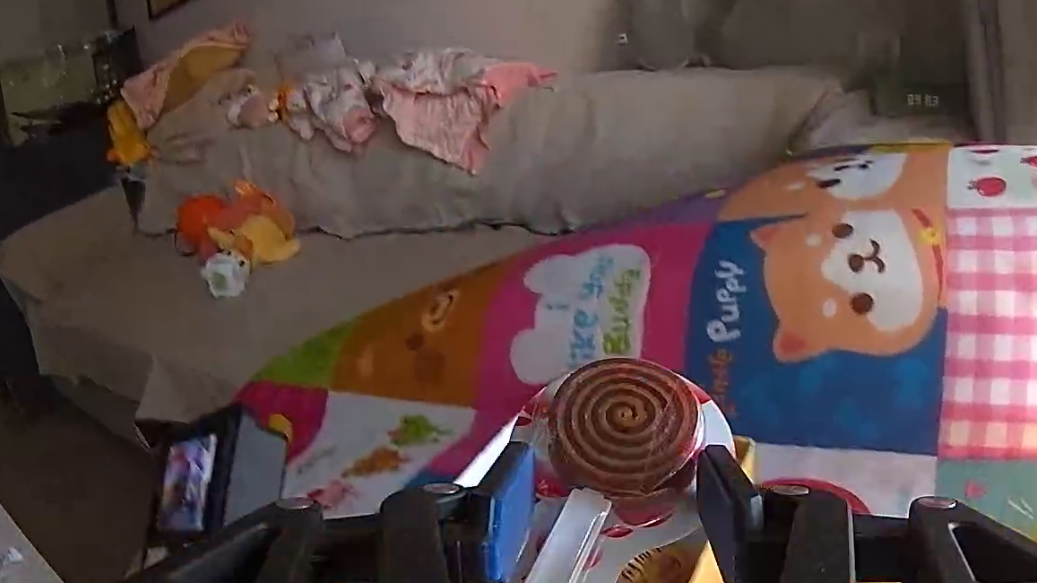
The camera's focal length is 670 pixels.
How far should the jaws open to grab the spiral lollipop?
Answer:
0.031 m
Give me the range from the camera to the spiral lollipop.
Answer:
0.140 m
